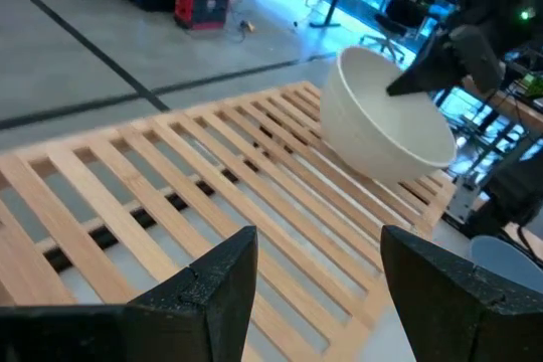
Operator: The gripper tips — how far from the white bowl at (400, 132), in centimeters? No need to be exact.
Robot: 29 centimeters
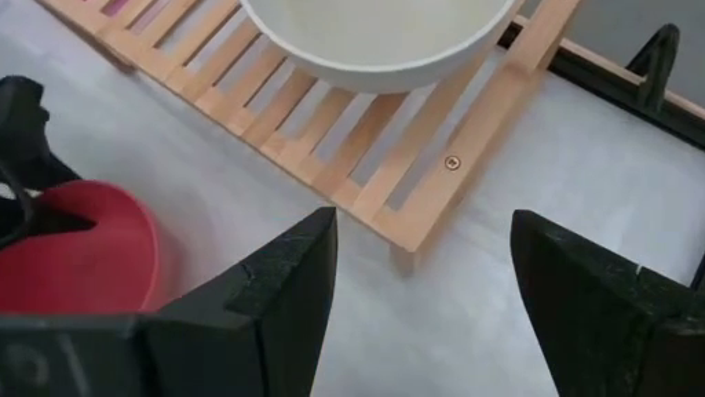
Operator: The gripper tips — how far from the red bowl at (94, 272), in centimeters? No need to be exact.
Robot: 44 centimeters
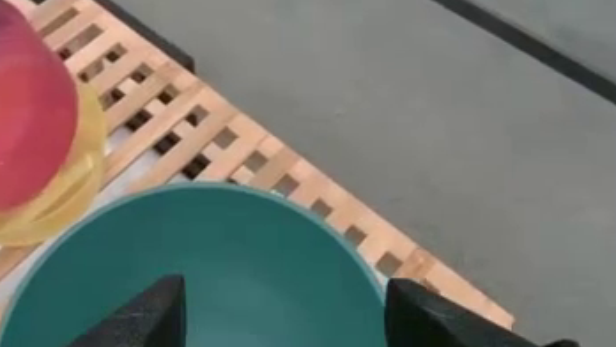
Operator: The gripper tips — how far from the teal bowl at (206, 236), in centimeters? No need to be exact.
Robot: 15 centimeters
